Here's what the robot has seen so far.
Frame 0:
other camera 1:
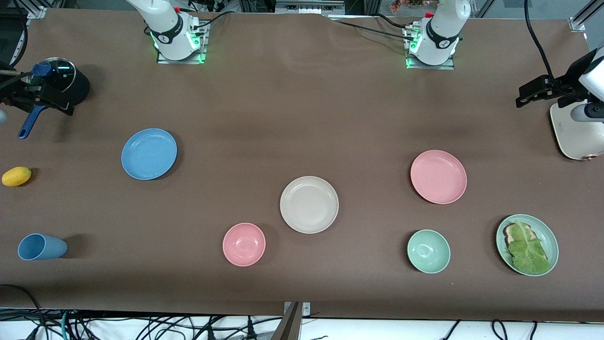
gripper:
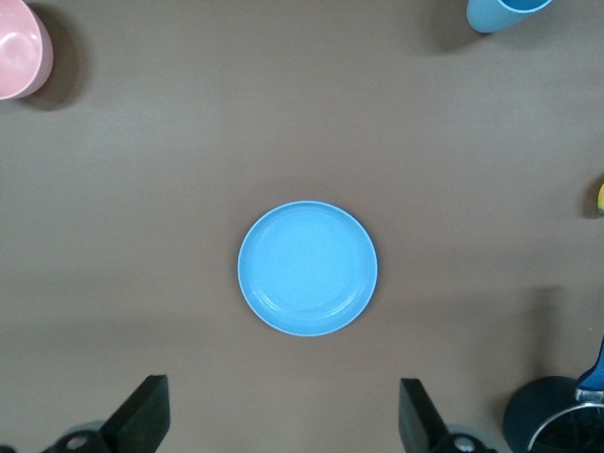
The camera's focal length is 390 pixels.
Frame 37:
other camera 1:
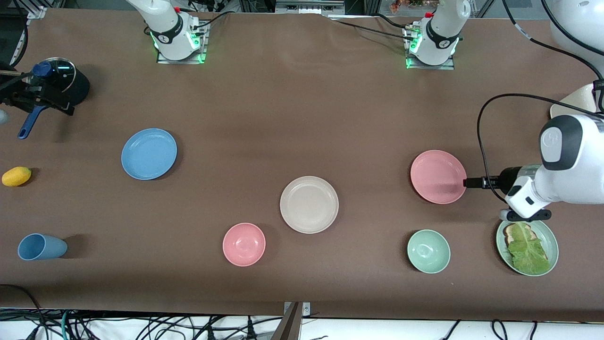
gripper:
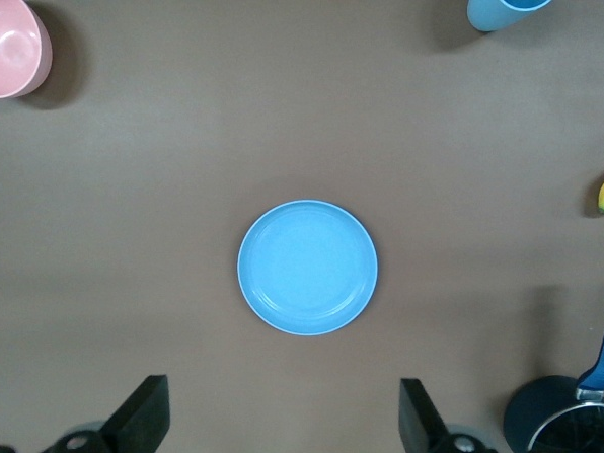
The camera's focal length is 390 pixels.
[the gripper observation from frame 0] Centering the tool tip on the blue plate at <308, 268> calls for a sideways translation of 0.007 meters right.
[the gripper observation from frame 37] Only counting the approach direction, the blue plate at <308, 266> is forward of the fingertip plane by 0.411 meters.
